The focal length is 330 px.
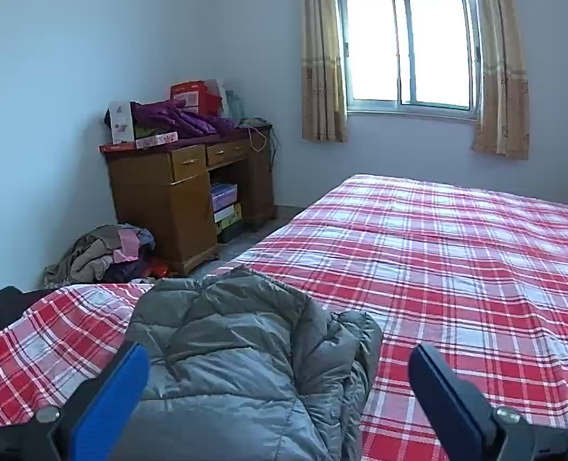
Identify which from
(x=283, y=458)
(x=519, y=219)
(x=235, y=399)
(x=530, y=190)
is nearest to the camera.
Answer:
(x=283, y=458)

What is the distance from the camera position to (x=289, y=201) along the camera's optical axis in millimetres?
2710

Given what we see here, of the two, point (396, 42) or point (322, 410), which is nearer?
point (322, 410)

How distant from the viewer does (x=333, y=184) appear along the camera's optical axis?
2498 millimetres

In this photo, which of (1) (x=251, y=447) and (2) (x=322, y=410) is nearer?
(1) (x=251, y=447)

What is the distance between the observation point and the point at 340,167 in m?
2.430

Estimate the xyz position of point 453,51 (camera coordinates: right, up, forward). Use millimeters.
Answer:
(1177, 1265, 1837)

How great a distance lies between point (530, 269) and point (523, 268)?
19 millimetres

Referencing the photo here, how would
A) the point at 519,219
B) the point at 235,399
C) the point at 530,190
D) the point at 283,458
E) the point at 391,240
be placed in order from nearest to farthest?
the point at 283,458 < the point at 235,399 < the point at 391,240 < the point at 519,219 < the point at 530,190

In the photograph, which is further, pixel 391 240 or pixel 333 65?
pixel 333 65

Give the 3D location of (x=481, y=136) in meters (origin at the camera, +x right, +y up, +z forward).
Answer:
(1.298, 0.639, 1.838)

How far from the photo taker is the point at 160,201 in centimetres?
170.5

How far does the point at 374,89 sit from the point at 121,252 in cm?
199.3

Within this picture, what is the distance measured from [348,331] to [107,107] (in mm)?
2016

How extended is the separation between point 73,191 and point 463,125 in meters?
2.499

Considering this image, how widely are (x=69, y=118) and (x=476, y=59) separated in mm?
2581

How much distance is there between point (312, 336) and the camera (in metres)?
0.343

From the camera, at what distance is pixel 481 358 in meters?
0.384

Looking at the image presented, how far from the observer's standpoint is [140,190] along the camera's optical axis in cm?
175.1

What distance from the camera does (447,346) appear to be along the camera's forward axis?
421 millimetres

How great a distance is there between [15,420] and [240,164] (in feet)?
7.151

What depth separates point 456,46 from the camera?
181.1cm

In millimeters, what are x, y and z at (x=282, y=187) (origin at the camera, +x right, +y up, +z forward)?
(-15, 351, 2697)
